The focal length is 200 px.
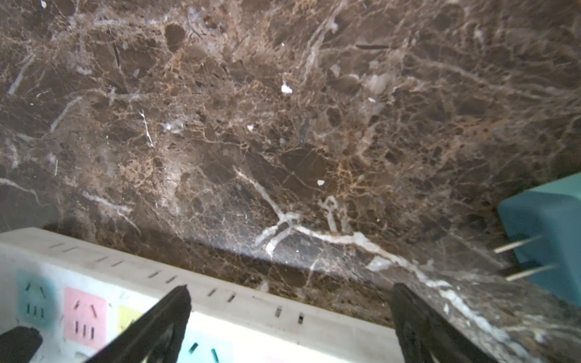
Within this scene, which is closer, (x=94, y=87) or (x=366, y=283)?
(x=366, y=283)

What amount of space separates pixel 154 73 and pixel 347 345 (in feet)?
0.641

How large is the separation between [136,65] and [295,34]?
115 millimetres

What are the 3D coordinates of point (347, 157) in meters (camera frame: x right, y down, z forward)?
(0.033, -0.012, 0.119)

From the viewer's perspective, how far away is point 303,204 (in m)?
0.125

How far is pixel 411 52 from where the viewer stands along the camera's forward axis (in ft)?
0.357

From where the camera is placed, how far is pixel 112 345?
6.1cm

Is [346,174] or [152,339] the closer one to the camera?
[152,339]

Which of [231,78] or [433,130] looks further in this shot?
[231,78]

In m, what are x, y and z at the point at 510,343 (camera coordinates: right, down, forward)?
(0.116, 0.081, 0.107)

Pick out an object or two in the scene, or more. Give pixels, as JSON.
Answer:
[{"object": "teal plug", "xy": [547, 226]}]

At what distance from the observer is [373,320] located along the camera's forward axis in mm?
121

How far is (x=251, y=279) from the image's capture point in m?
0.135

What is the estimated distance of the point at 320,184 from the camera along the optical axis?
0.122m

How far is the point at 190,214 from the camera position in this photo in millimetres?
142

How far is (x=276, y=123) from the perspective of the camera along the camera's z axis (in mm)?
126

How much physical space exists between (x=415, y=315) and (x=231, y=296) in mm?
98

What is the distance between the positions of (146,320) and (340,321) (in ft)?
0.318
